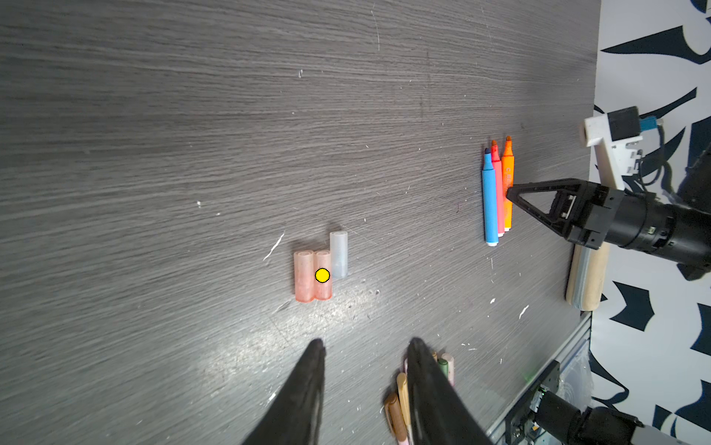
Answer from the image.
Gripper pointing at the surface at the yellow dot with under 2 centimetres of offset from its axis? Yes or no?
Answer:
No.
